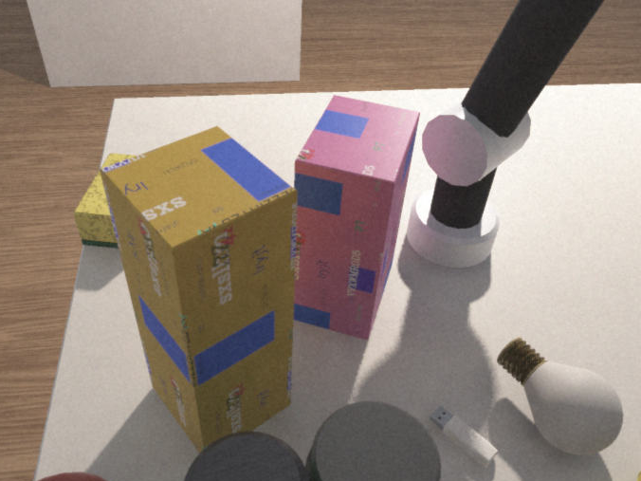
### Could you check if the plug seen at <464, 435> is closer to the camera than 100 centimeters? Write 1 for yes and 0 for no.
1

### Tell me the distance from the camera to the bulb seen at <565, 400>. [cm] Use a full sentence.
In camera coordinates, the bulb seen at <565, 400> has a depth of 39 centimeters.

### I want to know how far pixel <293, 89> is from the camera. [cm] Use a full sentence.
From where the picture was taken, pixel <293, 89> is about 206 centimeters away.

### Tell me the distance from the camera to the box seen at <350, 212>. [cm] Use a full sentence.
Along the camera's viewing axis, the box seen at <350, 212> is 39 centimeters out.

